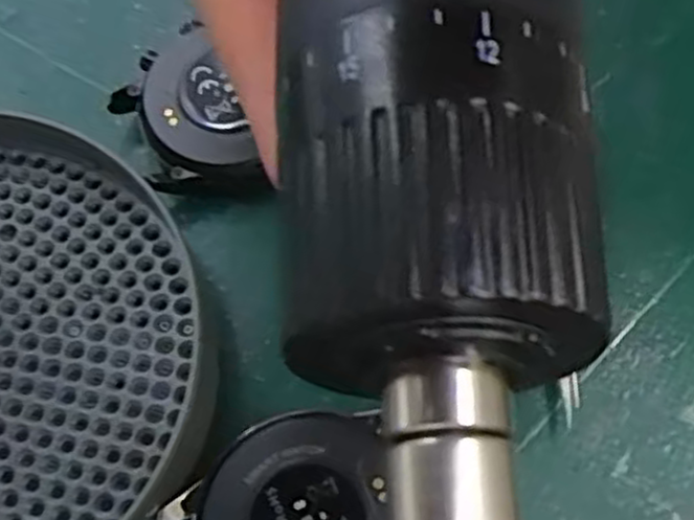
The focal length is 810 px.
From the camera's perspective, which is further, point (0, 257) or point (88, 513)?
point (0, 257)

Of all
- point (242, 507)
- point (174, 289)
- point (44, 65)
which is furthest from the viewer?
point (44, 65)

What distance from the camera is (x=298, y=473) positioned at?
0.152 meters

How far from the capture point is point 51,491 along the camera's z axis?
0.156m

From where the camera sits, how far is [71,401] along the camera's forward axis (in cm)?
16.5

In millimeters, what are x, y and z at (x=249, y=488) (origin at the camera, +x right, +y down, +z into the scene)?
(-19, 44, 151)

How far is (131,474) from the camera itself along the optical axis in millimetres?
157

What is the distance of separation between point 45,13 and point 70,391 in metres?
0.112

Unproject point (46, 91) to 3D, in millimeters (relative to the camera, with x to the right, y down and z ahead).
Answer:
(-77, -42, 212)

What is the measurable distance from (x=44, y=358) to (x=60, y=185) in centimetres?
4.2

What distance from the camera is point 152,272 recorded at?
17.6 cm

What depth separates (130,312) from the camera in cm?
17.3

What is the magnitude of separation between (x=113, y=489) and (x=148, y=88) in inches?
3.71

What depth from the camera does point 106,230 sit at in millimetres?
181

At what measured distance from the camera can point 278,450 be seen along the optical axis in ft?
0.507

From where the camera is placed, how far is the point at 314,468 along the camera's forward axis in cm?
15.2

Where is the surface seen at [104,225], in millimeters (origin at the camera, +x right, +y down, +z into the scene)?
(-54, -7, 182)

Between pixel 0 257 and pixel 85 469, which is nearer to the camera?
pixel 85 469

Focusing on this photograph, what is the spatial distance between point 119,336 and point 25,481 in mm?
35

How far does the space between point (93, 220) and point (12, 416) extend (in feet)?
0.154

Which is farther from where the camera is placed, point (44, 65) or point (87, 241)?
point (44, 65)

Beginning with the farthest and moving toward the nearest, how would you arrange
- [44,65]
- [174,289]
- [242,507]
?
[44,65] → [174,289] → [242,507]

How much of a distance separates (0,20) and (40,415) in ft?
0.370
